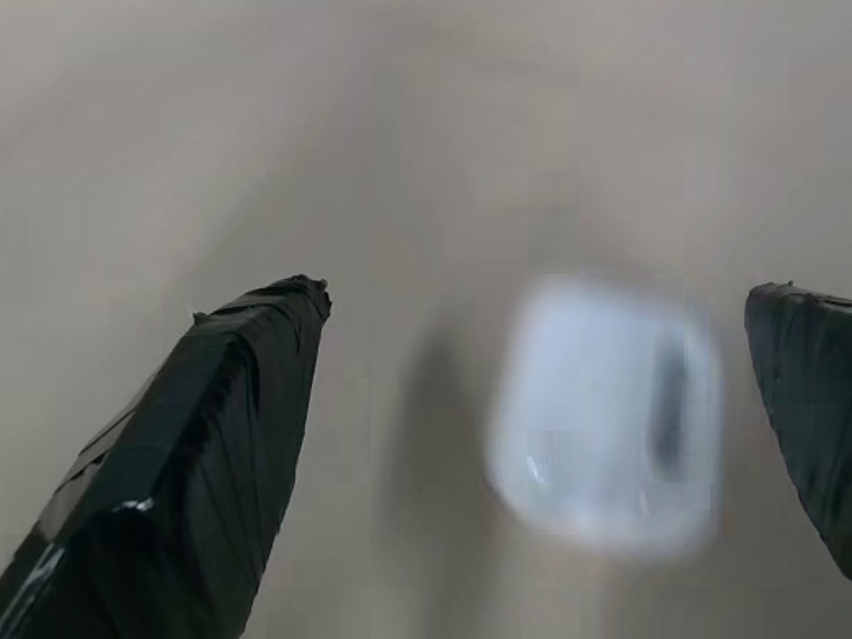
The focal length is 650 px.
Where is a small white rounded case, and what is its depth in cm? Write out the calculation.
Pixel: (604, 411)
Opposite edges: (585, 547), (645, 293)
Size in pixels = sqrt((645 - 585)**2 + (547 - 293)**2) = 261 px
True size ~ 5.7 cm
Distance from the camera = focal length * true size / size in pixels = 650 * 5.7 / 261 = 14.2 cm
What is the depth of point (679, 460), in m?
0.127
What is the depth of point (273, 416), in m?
0.078
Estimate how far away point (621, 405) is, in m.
0.133
